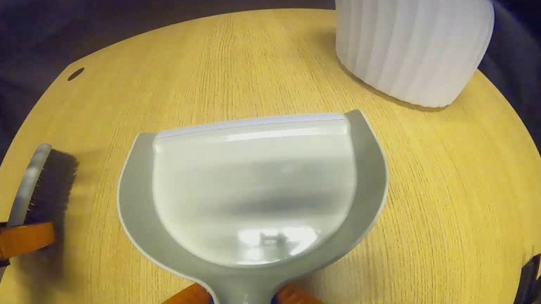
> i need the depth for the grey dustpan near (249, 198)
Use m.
0.162
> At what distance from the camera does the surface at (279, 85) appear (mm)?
253
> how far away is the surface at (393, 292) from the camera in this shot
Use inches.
4.6
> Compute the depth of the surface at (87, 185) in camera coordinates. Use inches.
7.3
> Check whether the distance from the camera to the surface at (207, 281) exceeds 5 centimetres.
yes
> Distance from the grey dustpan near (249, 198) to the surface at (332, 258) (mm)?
78
